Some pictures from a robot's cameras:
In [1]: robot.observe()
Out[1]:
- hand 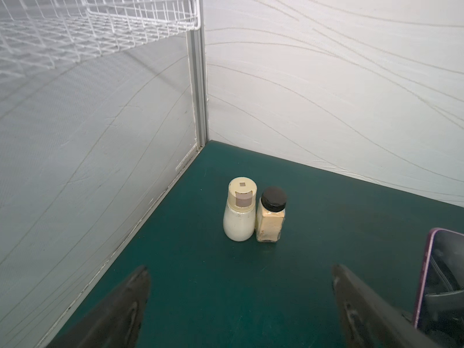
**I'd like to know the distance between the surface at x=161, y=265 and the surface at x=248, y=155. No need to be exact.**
36 cm

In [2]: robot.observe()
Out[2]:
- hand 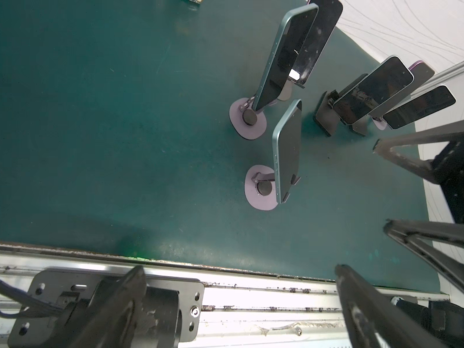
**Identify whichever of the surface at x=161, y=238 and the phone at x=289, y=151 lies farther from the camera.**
The surface at x=161, y=238

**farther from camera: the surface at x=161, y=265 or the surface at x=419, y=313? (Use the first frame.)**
The surface at x=161, y=265

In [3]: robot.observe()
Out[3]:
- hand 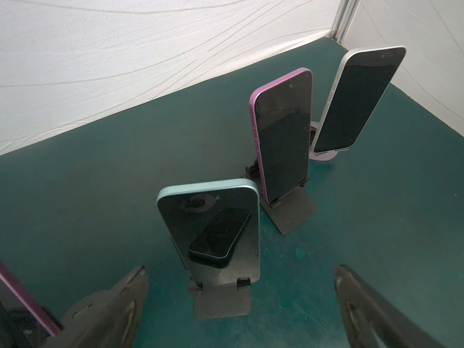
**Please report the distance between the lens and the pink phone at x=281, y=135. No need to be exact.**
20 cm

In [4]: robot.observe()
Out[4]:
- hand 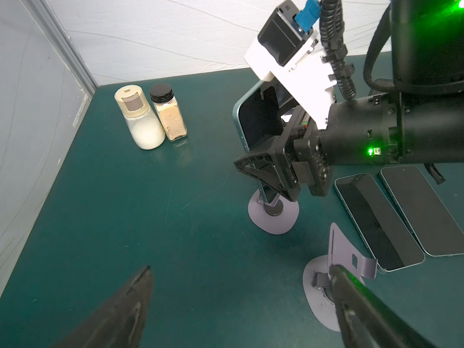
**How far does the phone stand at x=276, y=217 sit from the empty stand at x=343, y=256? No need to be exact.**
13 cm

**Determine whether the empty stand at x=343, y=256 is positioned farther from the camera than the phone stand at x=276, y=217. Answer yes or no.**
No

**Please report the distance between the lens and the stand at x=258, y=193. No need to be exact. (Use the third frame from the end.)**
37 cm

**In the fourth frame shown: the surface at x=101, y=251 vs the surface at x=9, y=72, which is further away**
The surface at x=9, y=72

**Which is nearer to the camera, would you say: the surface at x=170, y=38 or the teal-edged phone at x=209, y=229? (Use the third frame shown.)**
The teal-edged phone at x=209, y=229

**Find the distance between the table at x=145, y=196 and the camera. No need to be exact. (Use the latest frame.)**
37 cm

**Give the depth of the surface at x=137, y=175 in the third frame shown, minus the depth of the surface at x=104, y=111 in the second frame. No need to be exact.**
5 cm

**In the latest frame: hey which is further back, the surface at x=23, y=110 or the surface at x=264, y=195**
The surface at x=23, y=110

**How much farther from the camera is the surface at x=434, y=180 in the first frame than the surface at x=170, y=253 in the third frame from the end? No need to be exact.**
16 cm

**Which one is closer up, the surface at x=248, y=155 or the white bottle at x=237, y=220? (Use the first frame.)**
The white bottle at x=237, y=220

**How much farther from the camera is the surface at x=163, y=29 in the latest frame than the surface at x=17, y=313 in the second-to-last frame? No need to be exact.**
36 cm

